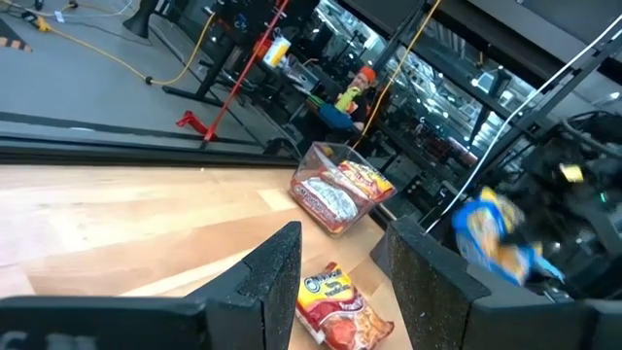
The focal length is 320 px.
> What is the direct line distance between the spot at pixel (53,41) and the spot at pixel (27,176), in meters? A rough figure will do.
2.53 meters.
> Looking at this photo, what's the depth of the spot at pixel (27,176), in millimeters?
266 millimeters.
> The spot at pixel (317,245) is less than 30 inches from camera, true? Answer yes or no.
Yes.
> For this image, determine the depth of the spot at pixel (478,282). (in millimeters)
64 millimeters.
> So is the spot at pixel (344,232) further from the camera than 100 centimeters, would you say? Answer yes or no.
No.
